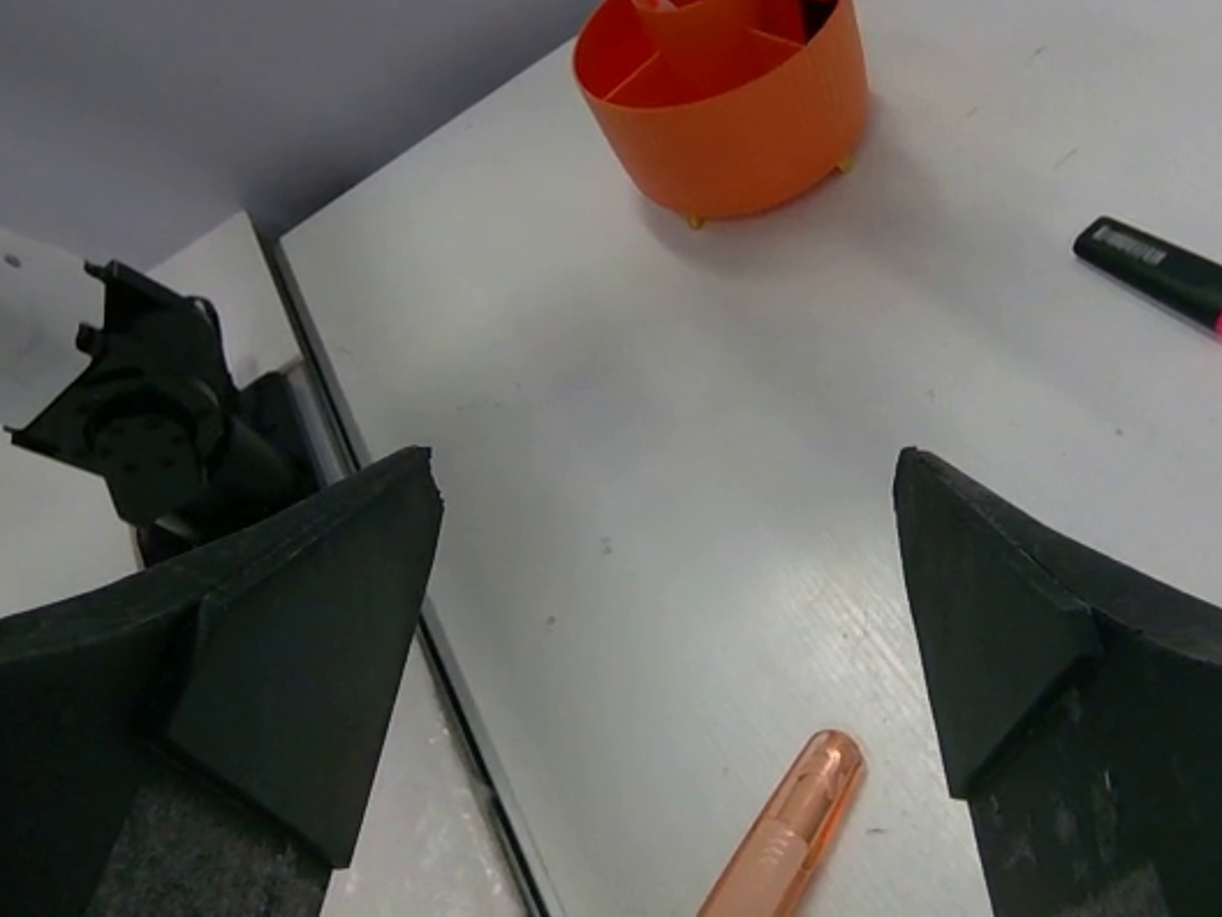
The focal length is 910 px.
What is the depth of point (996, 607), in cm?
9.9
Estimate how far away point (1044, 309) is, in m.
0.407
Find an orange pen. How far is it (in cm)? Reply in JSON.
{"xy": [778, 857], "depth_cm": 30.1}
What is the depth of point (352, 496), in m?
0.118
